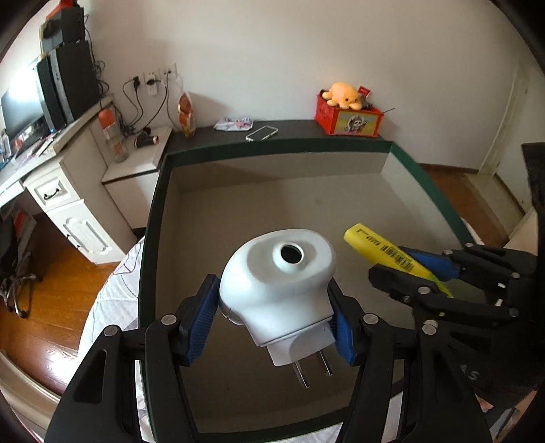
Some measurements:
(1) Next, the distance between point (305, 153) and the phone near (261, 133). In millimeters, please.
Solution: around 789 mm
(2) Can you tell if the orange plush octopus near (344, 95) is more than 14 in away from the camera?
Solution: yes
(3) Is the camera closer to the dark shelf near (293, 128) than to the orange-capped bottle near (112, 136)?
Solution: no
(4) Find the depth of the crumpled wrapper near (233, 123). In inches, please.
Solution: around 37.5 in
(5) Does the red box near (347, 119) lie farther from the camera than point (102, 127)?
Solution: yes
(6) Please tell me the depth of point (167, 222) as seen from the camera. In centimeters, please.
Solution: around 16.0 cm
